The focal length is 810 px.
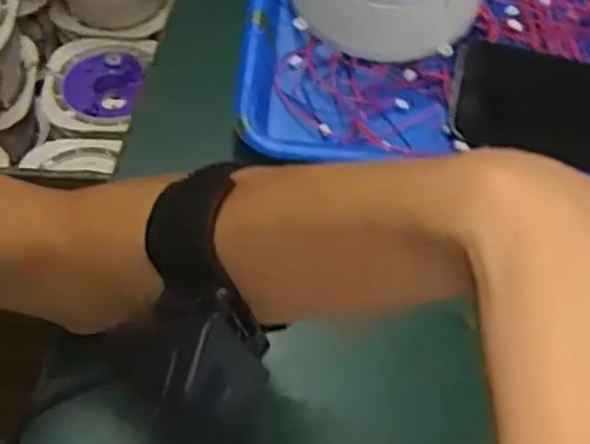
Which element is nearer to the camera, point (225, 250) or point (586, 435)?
point (586, 435)

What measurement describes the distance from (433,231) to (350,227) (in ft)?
0.106

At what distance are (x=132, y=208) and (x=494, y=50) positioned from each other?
29.4cm

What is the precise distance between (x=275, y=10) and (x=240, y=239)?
11.29 inches

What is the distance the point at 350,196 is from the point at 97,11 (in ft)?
2.262

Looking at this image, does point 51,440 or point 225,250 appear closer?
point 225,250

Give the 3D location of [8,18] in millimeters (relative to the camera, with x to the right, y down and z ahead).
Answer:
(-276, -196, 754)

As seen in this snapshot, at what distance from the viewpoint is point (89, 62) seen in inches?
34.29

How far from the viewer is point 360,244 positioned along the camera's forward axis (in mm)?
253

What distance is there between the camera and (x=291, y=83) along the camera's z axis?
0.521 m

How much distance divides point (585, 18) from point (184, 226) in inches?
14.08

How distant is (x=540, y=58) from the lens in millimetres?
526

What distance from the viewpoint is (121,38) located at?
34.87 inches

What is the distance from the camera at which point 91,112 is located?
2.755ft

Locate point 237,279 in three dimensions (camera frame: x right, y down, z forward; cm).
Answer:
(-2.1, 2.1, 30.0)

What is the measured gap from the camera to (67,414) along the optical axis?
39.3cm

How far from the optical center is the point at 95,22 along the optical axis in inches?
34.47

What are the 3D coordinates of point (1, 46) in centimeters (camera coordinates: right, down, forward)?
(-27.6, -16.5, 74.0)

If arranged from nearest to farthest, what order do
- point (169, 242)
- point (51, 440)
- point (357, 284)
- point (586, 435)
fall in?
point (586, 435) → point (357, 284) → point (169, 242) → point (51, 440)

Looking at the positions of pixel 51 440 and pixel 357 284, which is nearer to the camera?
pixel 357 284

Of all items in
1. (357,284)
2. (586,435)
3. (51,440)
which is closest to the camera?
(586,435)

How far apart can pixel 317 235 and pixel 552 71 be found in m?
0.326

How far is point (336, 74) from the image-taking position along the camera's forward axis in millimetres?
527
